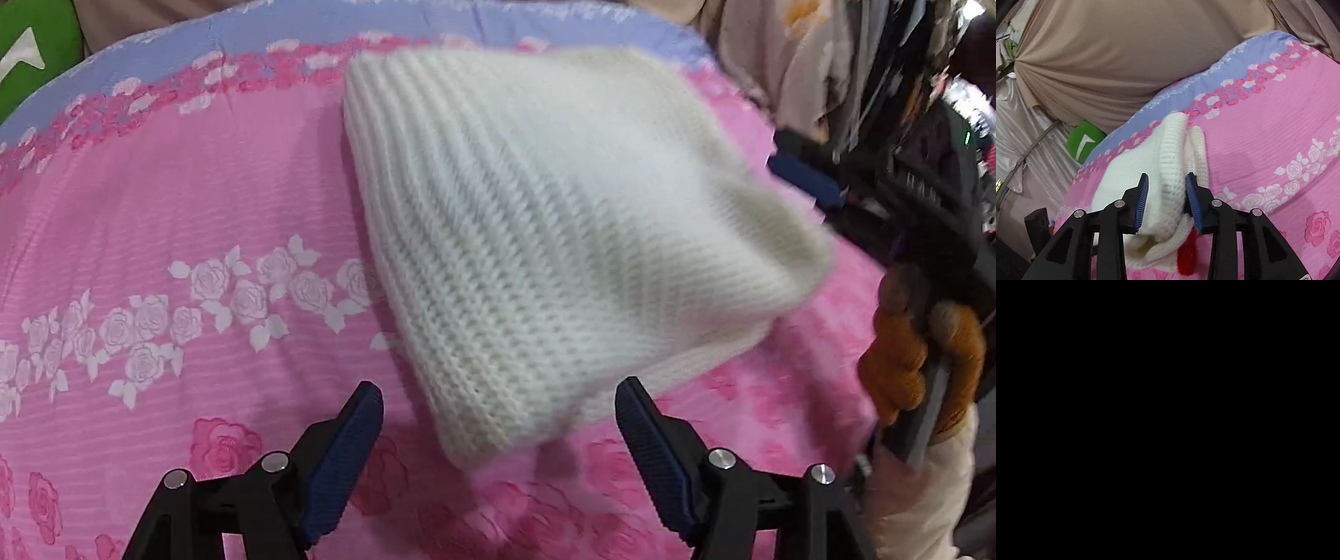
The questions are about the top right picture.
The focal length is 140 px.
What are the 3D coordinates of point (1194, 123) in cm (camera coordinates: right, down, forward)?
(6.1, -3.7, 31.5)

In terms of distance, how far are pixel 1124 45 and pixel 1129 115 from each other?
47.7 cm

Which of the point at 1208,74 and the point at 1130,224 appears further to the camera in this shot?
the point at 1208,74

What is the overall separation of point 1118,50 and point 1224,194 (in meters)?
0.663

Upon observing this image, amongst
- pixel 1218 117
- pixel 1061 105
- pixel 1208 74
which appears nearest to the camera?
pixel 1218 117

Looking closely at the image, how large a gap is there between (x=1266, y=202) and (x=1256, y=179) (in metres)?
0.035

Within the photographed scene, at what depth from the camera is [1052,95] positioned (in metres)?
0.707

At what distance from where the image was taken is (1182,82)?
1.848 ft

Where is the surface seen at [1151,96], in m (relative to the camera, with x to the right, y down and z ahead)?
(-0.090, -0.252, 0.752)

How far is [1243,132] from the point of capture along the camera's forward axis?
20.4cm

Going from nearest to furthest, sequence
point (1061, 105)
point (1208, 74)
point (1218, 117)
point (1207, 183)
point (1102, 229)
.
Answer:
point (1102, 229), point (1207, 183), point (1218, 117), point (1208, 74), point (1061, 105)

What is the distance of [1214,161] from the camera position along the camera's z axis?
0.208 metres

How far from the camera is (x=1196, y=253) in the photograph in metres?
0.121

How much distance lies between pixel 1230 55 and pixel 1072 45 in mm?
729

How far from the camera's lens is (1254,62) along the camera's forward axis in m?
0.287

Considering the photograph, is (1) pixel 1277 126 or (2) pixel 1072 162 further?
(2) pixel 1072 162

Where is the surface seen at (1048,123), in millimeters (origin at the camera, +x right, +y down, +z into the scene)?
(-1041, -148, 852)

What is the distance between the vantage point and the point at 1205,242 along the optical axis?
0.127 metres

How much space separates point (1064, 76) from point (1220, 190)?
3.082ft

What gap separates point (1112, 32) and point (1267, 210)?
734 mm

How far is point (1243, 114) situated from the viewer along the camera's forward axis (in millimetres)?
227

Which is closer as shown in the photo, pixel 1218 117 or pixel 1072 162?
pixel 1218 117

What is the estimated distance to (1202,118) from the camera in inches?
12.17
